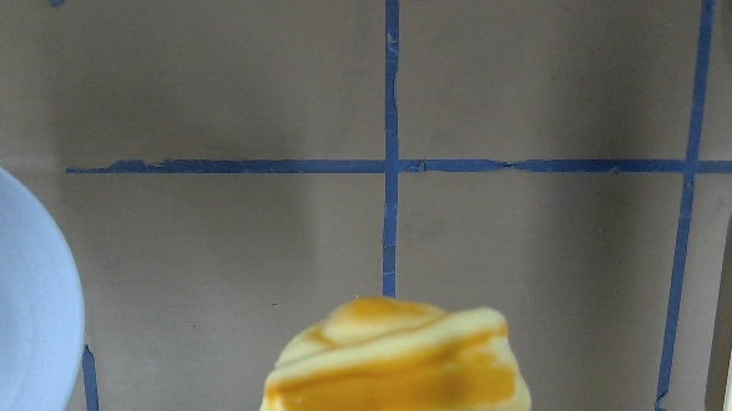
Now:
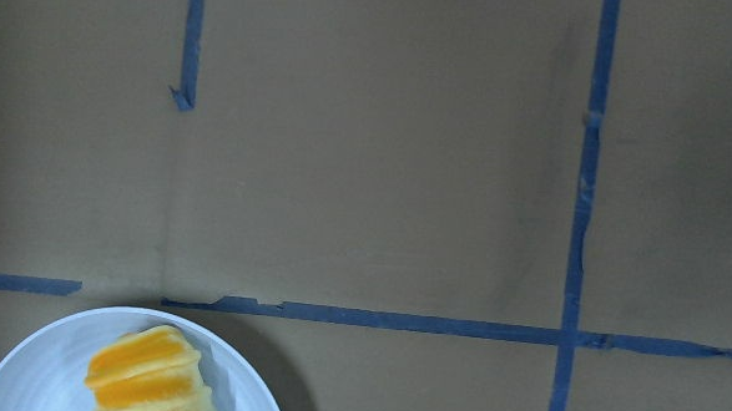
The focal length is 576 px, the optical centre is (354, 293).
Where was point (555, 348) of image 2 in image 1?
[383, 175]
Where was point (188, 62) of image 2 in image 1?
out of view
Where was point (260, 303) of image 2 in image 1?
[146, 164]
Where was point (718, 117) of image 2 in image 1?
out of view
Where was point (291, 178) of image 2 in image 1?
[154, 56]
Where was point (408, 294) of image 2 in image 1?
[263, 144]
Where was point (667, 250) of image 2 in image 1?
[461, 87]
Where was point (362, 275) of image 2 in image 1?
[224, 132]
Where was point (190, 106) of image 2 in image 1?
[60, 2]
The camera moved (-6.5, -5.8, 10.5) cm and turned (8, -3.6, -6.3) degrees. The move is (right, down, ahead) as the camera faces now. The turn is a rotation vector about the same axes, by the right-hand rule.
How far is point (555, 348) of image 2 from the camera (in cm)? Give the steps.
Match in image 1: (383, 175)
Lens distortion: small
With the camera's turn undone = (383, 175) rotated by (-8, 3.6, 6.3) degrees = (427, 262)
Parallax in x = 427 - 555 = -128 px
Pixels from centre = 427 - 354 = 73 px
Depth = (focal length · move right - pixels from centre · move ahead) / parallax = (576 · (-6.5) - 73 · 10.5) / (-128) = (-3744 - 766.5) / (-128) = -4510.5 / (-128) = 35.2 cm
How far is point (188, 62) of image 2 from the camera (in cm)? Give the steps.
Match in image 1: out of view, so can't triangulate
Depth by eye ≈ 34.7 cm
